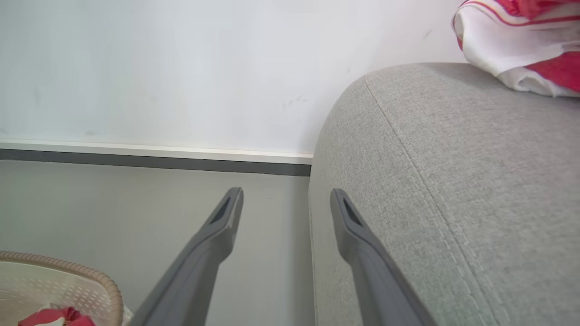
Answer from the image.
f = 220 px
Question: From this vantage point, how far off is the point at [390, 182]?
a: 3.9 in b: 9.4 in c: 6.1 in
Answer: c

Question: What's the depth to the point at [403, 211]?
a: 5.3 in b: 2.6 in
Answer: a

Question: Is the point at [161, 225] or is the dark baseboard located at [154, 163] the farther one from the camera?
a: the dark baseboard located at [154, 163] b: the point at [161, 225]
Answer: a

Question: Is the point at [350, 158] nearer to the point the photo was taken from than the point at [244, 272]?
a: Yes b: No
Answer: a

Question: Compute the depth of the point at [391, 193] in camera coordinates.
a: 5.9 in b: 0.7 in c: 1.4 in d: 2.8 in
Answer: a

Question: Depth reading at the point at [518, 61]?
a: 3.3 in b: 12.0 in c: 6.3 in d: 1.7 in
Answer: c

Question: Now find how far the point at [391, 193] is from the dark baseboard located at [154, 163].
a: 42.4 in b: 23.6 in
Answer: b

